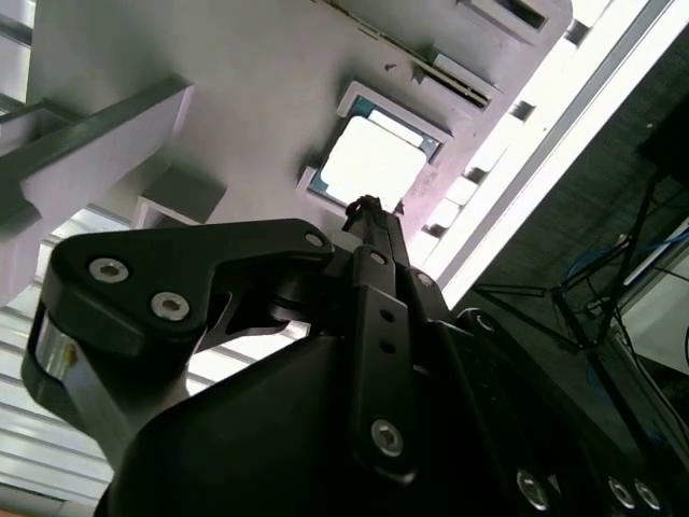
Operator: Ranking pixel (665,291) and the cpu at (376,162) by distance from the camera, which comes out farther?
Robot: Pixel (665,291).
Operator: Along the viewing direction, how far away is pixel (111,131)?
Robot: Around 5.8 in.
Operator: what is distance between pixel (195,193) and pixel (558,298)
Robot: Around 43.6 in.
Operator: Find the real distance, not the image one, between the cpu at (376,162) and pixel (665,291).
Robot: Around 48.9 in.
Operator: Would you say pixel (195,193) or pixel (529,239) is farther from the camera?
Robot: Pixel (529,239).
